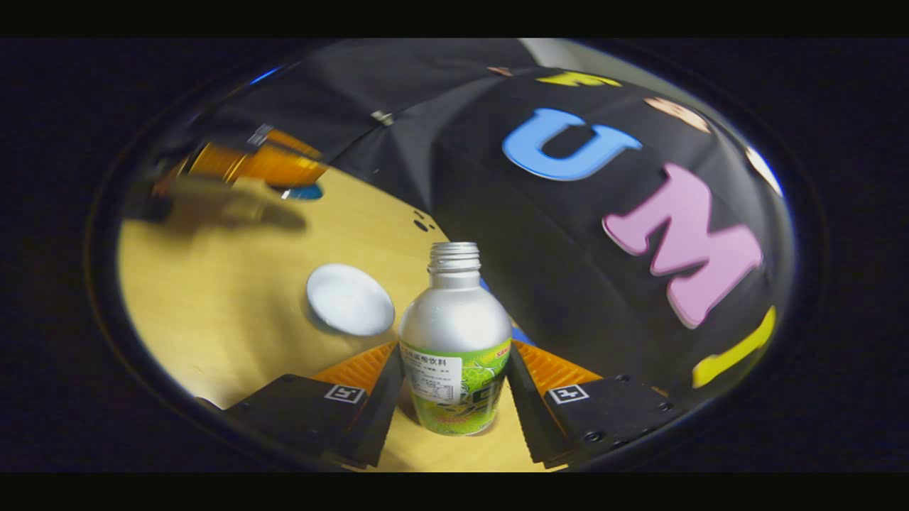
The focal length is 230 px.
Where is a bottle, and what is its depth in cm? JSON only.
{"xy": [454, 320], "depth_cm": 11.1}
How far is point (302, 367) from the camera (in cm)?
13.1
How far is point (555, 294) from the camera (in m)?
0.519
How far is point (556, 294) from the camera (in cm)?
51.8
